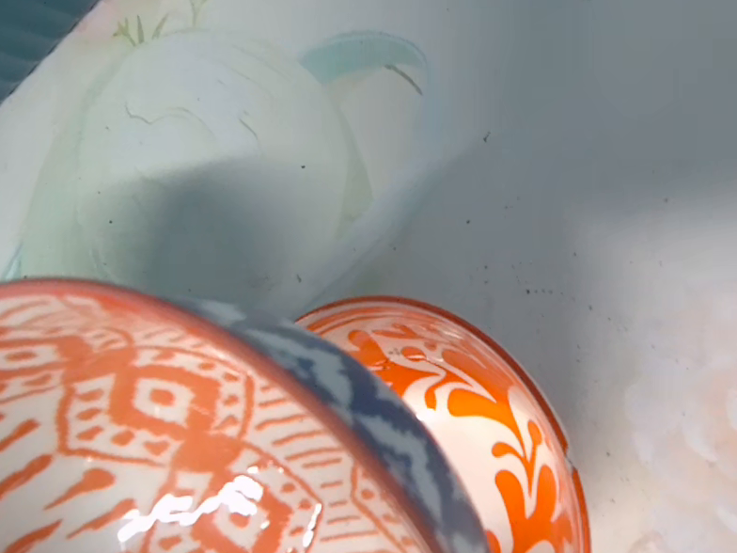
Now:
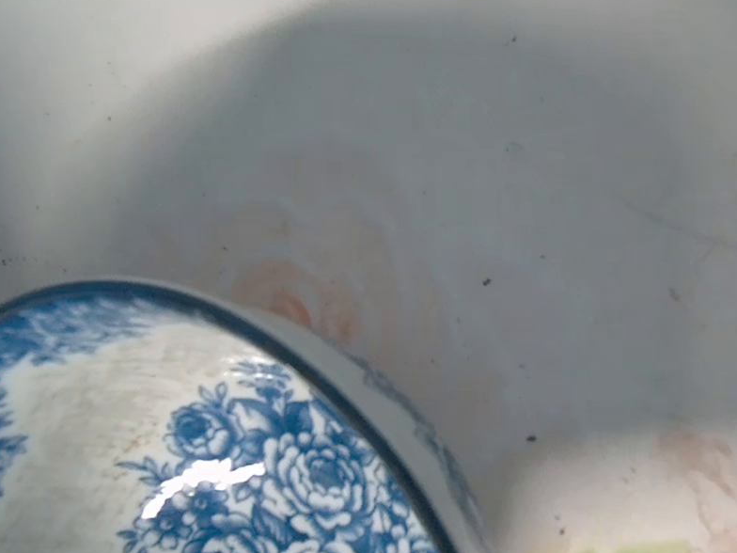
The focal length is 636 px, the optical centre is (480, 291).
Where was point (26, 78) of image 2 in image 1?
[586, 155]
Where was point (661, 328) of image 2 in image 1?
out of view
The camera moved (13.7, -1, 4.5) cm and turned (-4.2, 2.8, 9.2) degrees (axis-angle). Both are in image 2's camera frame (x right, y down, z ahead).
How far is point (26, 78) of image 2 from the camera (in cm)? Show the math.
Same point in image 1: (586, 155)
Lens distortion: small, but non-square pixels can throw off triangulation
Estimated depth ≈ 16.7 cm
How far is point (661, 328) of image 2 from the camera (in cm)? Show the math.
Same point in image 1: out of view, so can't triangulate
Estimated depth ≈ 12.4 cm
